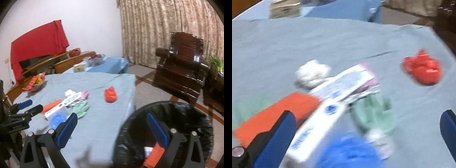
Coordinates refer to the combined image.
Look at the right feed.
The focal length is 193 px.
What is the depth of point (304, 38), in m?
0.52
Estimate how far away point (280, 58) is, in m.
0.44
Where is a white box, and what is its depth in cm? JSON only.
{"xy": [320, 129], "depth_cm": 21.8}
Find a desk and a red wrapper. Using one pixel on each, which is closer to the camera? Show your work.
Desk: pixel (247, 50), depth ~ 45.9 cm
Red wrapper: pixel (422, 66), depth ~ 38.0 cm
Depths: 38.0 < 45.9
Closer: red wrapper
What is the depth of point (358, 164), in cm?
19.2
